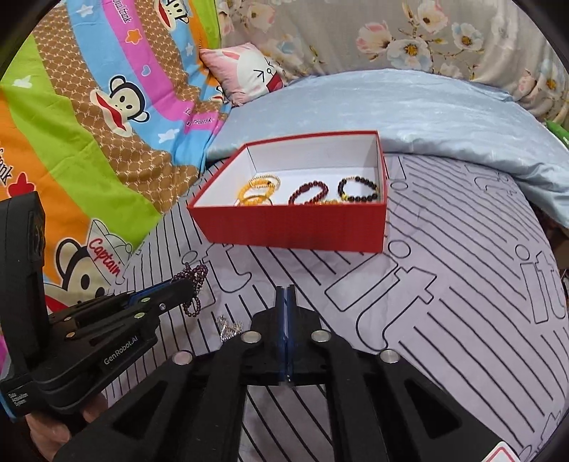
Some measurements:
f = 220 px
1. the camera and the surface at (402, 139) less than 20 cm apart? Answer yes or no.
no
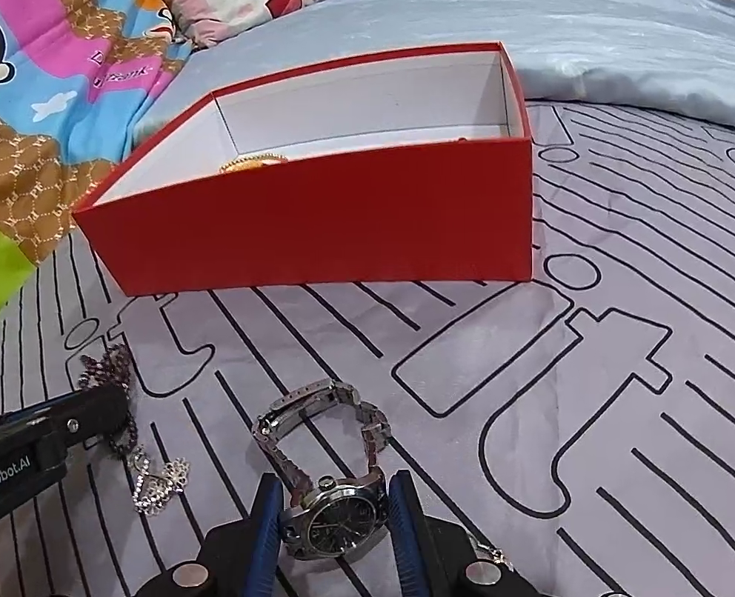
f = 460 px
2. the camera and the surface at (69, 132) less than 20 cm apart? Answer yes or no.
no
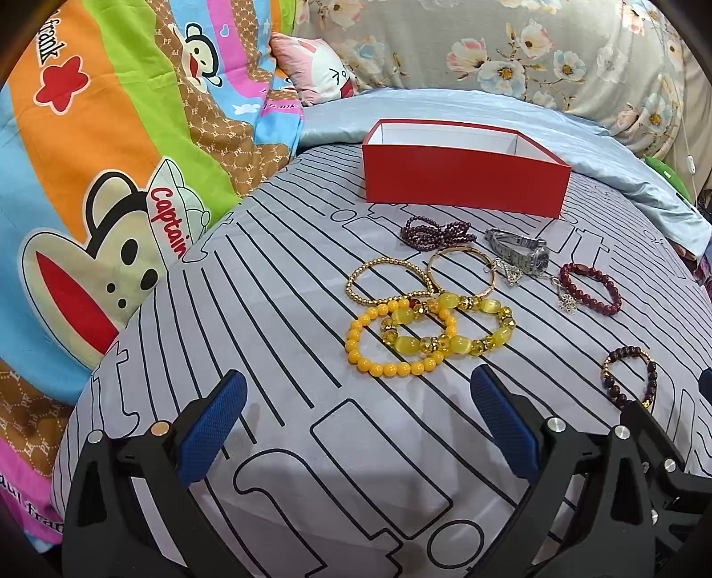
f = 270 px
3. the camera and the surface at (505, 500) less than 5 cm apart? Answer yes or no.
no
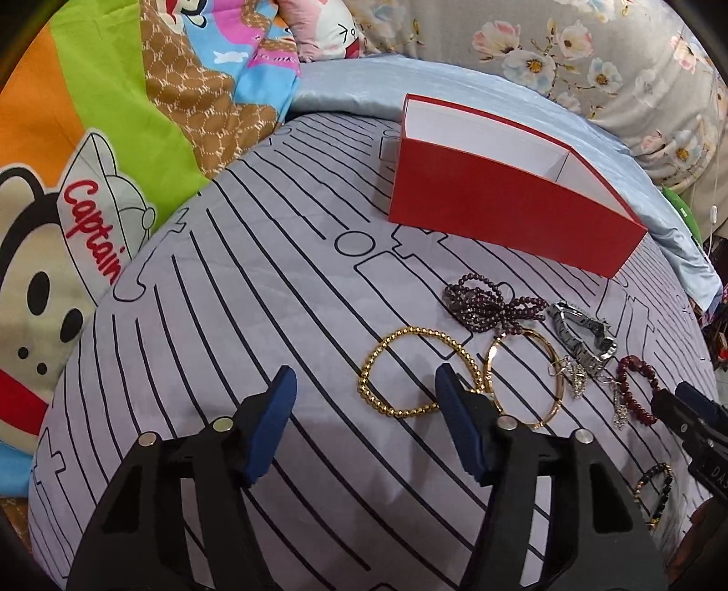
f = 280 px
4. the camera and the surface at (189, 433) less than 20 cm apart? Answer yes or no.
yes
